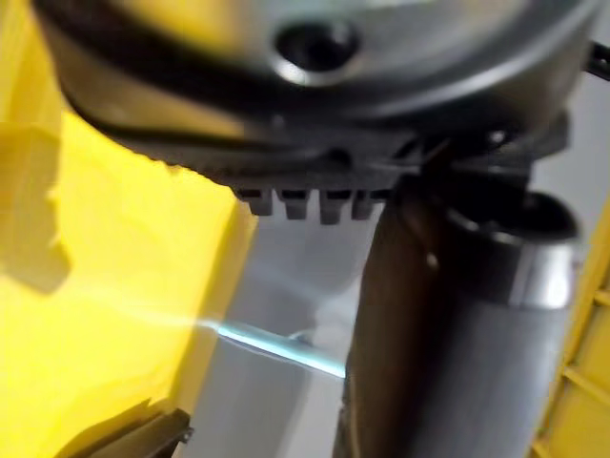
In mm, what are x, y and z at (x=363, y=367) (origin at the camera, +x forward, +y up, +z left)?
(68, -30, -11)

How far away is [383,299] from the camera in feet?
0.20

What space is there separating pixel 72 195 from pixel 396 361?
13.8 centimetres

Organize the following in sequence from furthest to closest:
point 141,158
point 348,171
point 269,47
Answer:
point 141,158 → point 348,171 → point 269,47

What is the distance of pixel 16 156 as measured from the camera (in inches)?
3.53

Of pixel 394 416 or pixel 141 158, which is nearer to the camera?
pixel 394 416

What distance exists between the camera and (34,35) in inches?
3.15

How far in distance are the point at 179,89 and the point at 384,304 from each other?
0.06 meters

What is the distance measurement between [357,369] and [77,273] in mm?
140

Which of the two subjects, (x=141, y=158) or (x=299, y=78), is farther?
(x=141, y=158)

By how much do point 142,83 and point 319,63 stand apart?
0.092 ft

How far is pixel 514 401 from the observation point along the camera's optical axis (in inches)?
1.97

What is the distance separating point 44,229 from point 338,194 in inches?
4.49

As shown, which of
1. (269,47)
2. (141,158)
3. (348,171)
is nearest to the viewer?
(269,47)

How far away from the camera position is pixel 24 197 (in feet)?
0.32

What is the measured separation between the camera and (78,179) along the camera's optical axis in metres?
0.12

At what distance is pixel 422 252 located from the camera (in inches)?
2.04

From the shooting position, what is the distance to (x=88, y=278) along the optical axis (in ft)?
0.47

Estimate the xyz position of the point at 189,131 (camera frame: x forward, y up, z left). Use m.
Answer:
(0.052, 0.021, 0.023)

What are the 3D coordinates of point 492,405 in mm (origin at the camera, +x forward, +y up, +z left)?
(50, -28, -31)

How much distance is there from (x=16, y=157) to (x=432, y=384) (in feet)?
0.44

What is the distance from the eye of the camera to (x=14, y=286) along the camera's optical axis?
10.4cm

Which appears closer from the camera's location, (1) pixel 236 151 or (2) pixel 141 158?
(1) pixel 236 151
